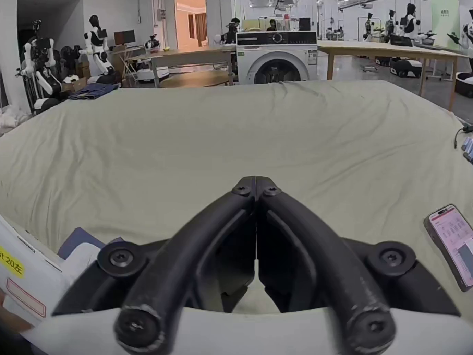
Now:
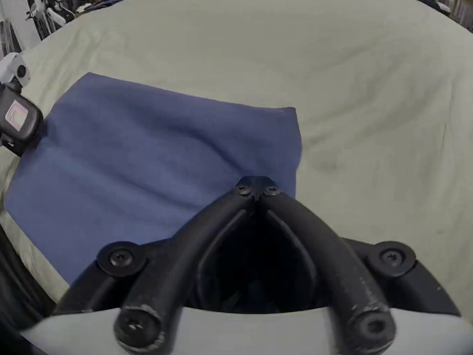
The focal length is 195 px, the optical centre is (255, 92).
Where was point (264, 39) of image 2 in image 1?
[216, 190]
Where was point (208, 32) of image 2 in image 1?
[172, 175]
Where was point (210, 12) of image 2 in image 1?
[177, 143]
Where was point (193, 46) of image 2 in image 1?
[159, 194]
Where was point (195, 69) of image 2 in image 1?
[160, 222]
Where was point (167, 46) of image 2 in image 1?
[139, 189]
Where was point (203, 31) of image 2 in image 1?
[168, 173]
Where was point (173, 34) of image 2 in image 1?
[144, 173]
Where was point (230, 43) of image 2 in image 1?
[188, 193]
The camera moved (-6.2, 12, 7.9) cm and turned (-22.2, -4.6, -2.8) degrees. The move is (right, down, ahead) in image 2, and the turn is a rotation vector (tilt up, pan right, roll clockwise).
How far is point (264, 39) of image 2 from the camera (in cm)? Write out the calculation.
Same point in image 1: (216, 190)
Lens distortion: too large to triangulate
Depth by eye ≈ 29.3 cm
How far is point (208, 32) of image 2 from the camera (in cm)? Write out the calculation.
Same point in image 1: (172, 175)
Lens distortion: too large to triangulate
Depth by eye ≈ 32.7 cm
